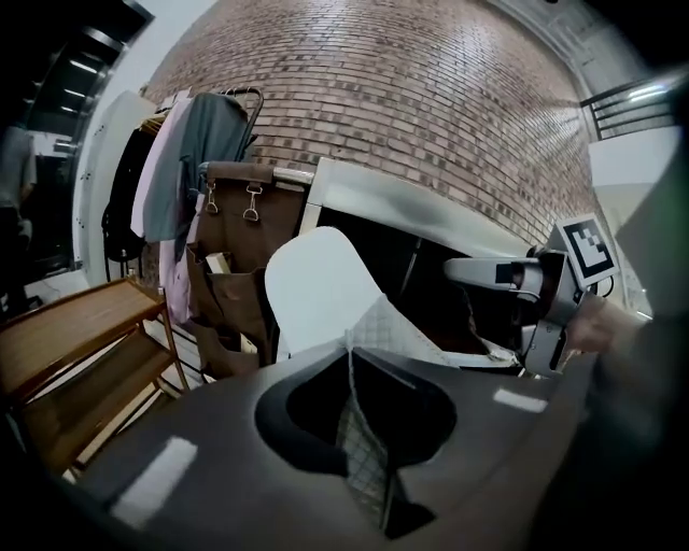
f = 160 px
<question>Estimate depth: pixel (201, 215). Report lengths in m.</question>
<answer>Approximately 0.279 meters.</answer>
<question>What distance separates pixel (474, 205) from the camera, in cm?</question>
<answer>Approximately 70.1 centimeters.</answer>
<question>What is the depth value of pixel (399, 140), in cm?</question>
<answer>Approximately 65.0 centimeters.</answer>
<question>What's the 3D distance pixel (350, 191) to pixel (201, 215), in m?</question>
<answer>Approximately 0.326 meters.</answer>
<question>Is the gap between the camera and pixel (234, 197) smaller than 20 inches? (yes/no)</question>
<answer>Yes.</answer>
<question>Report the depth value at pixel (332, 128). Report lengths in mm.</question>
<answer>Approximately 647 millimeters.</answer>
